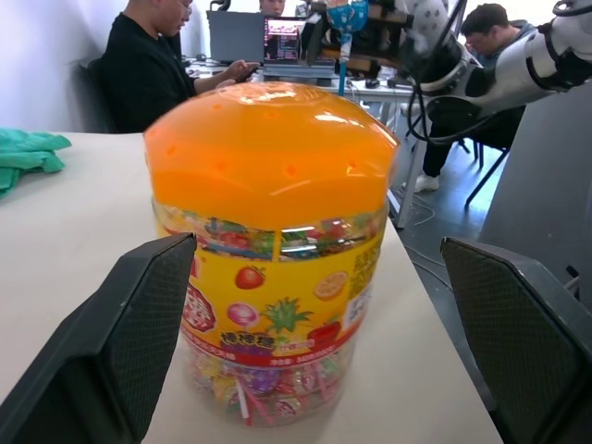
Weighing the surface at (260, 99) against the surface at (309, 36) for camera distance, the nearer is the surface at (260, 99).
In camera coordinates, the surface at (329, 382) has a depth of 9.1 inches.
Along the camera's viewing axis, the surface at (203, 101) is 6.9 inches out.
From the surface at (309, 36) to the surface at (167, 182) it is 8.8 inches.
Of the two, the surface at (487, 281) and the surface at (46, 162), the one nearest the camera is the surface at (487, 281).
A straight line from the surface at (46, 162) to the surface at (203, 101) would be 21.3 inches long.
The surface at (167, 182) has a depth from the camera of 6.3 inches.
